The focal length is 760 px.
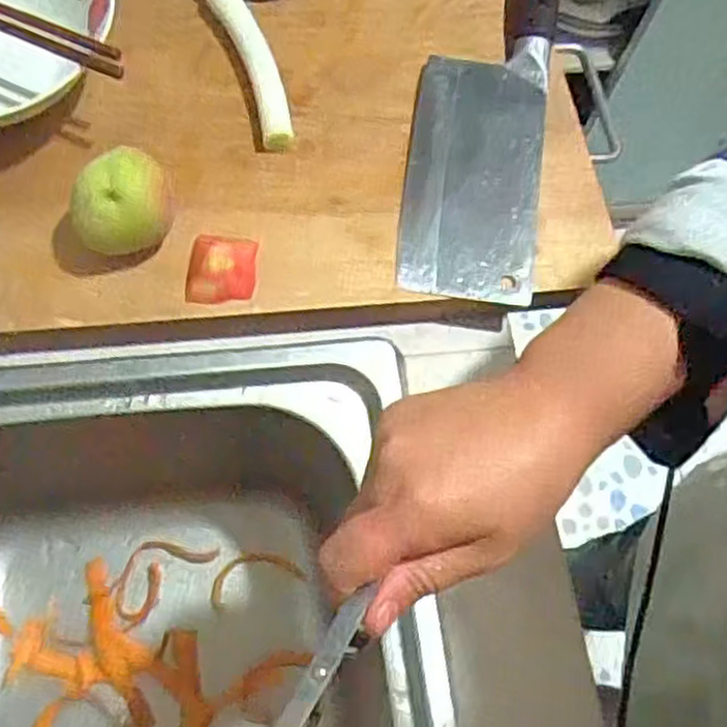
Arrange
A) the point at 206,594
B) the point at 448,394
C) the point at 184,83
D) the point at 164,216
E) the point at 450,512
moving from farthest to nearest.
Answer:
the point at 206,594, the point at 184,83, the point at 164,216, the point at 448,394, the point at 450,512

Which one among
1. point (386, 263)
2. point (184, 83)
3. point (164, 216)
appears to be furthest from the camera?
point (184, 83)

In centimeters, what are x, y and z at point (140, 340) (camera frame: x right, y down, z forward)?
(-14.1, -1.4, 46.9)

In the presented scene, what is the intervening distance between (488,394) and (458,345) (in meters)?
0.18

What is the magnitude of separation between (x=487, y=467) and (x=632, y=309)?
0.09 m

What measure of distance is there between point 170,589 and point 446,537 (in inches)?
14.76

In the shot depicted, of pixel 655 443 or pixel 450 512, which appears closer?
pixel 450 512

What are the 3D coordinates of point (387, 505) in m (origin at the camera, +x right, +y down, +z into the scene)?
(0.009, 0.053, 0.285)

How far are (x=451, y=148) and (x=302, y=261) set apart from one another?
0.14m

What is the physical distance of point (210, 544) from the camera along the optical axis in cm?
60.3

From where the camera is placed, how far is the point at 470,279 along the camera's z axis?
1.561 ft

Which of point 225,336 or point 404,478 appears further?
point 225,336

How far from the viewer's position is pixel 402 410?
0.32m

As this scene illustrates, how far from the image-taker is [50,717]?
0.55m

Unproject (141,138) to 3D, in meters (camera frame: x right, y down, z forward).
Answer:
(-0.152, -0.154, 0.504)

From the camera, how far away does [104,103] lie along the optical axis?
1.638 feet

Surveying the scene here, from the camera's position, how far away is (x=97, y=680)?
0.56m

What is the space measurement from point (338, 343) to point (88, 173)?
0.18 meters

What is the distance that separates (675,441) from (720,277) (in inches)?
3.48

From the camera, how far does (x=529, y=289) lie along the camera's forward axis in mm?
477

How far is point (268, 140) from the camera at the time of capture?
19.61 inches

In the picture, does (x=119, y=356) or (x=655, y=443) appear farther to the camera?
(x=119, y=356)

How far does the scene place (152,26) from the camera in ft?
1.75
